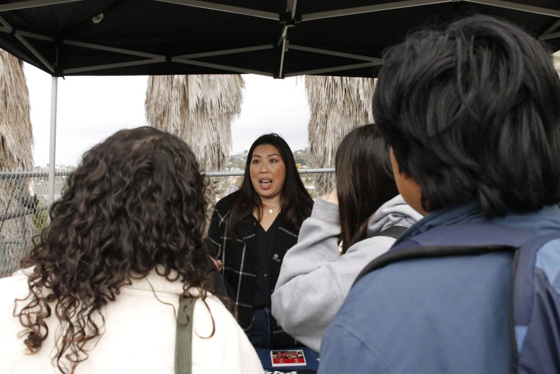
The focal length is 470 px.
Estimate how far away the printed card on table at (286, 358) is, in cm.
245.1
